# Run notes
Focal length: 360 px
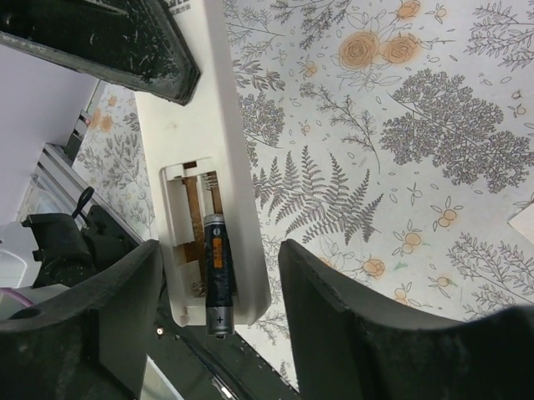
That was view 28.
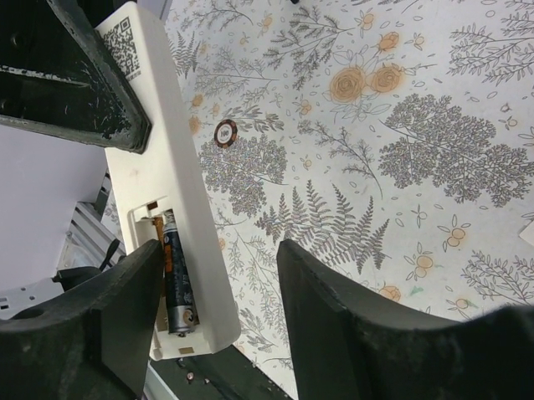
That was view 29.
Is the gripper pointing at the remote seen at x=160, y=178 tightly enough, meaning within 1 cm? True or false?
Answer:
false
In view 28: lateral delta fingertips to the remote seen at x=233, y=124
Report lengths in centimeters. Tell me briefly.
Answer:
Looks like 0.5 cm to the right.
